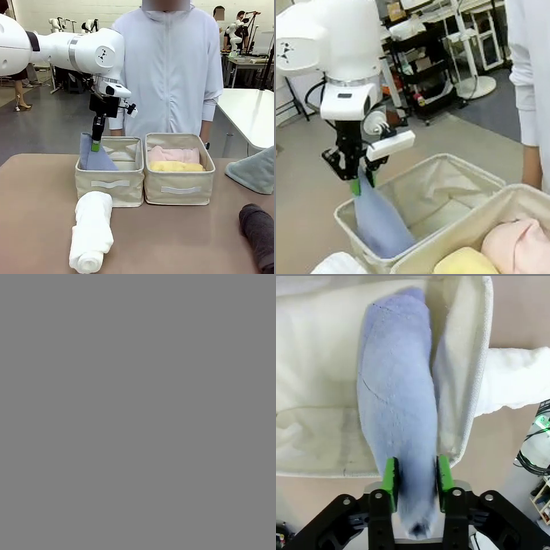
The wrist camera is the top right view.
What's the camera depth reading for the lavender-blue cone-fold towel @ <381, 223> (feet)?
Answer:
2.5 feet
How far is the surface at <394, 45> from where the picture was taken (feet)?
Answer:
10.5 feet
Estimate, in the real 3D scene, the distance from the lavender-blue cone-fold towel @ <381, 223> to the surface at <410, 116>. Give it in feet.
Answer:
9.3 feet
